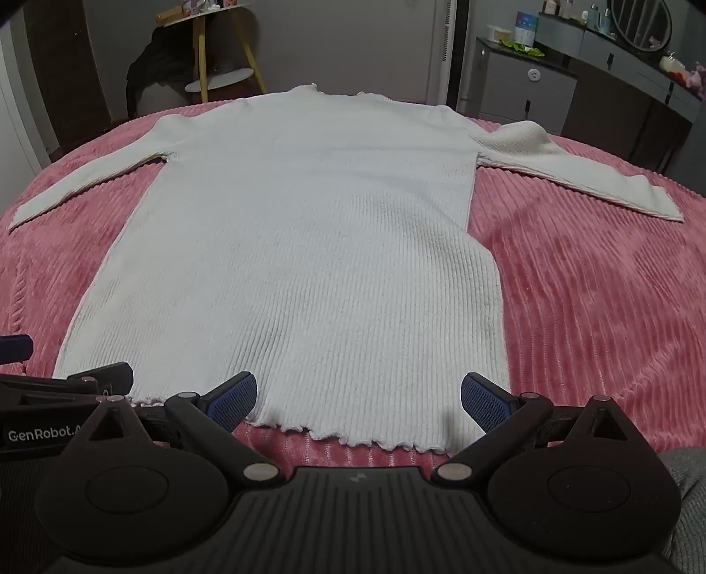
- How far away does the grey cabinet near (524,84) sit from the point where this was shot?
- Roughly 98.3 cm
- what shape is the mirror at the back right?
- Round or oval
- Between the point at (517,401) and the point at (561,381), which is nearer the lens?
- The point at (517,401)
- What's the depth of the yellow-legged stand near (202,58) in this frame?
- Roughly 112.0 cm
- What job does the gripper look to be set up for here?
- Probably folding clothes
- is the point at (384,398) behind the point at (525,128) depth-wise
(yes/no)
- No
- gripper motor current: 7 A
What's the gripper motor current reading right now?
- The gripper motor current reads 7 A.
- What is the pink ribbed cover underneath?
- The pink cover is under a white long-sleeved top.
